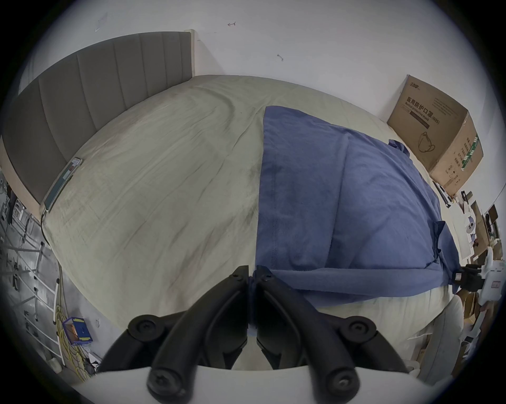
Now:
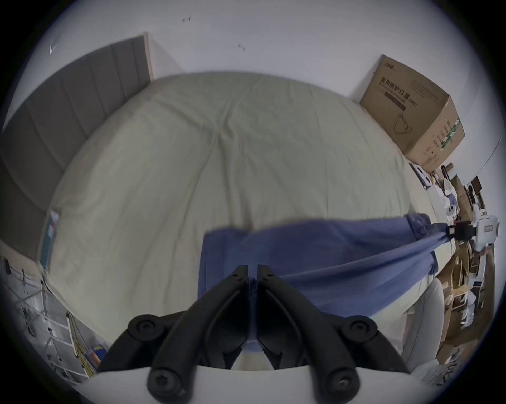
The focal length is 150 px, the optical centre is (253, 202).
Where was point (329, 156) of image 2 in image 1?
[361, 151]
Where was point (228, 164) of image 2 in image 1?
[268, 135]
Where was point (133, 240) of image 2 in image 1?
[157, 179]
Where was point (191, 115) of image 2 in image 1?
[233, 100]
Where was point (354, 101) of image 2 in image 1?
[382, 120]
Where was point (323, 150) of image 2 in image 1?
[355, 146]
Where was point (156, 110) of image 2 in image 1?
[199, 94]
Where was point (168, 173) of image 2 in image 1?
[209, 133]
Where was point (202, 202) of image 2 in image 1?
[241, 157]
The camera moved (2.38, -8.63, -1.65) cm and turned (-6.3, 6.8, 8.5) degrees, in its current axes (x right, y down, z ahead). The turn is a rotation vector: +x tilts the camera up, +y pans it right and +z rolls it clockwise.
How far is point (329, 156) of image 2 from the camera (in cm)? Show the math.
Match in image 1: (361, 151)
Lens distortion: too large to triangulate
Depth by eye ≈ 32.8 cm
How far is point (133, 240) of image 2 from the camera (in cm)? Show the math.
Match in image 1: (157, 179)
Lens distortion: too large to triangulate
Depth by eye ≈ 17.6 cm
